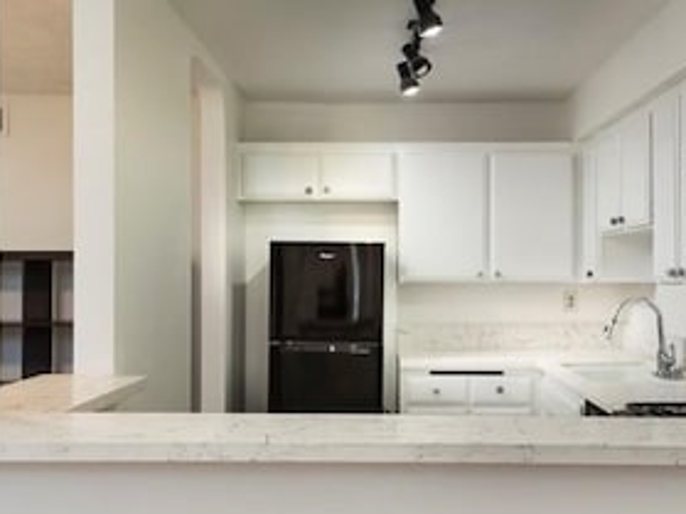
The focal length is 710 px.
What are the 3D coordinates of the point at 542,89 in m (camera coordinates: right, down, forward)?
(1.26, -1.04, 4.38)

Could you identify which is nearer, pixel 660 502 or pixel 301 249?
pixel 660 502

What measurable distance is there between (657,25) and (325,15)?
4.63 ft

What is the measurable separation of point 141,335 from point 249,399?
2.24 metres

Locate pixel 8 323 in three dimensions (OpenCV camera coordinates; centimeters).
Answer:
(-211, 43, 462)

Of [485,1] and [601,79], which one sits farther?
[601,79]

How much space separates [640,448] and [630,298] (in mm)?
3315

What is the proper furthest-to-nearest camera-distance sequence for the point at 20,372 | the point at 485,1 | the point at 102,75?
the point at 20,372 → the point at 485,1 → the point at 102,75

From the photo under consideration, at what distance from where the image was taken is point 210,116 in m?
4.16

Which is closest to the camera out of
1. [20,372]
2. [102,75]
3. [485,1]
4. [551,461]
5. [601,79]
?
[551,461]

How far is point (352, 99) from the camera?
15.4 ft

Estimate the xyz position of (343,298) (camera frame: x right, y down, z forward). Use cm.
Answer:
(1, 25, 411)

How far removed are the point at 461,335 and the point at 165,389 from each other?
2437mm

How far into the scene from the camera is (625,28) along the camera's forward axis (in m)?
3.16

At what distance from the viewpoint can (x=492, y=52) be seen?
3.61 metres

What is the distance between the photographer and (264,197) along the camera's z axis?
179 inches

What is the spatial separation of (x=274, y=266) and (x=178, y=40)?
59.1 inches

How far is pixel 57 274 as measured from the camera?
480 centimetres

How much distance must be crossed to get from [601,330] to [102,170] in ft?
11.3

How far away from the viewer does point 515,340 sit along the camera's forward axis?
182 inches

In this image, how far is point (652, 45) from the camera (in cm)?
300

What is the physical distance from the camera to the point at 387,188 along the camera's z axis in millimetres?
4501

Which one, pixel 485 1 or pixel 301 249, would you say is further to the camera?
pixel 301 249
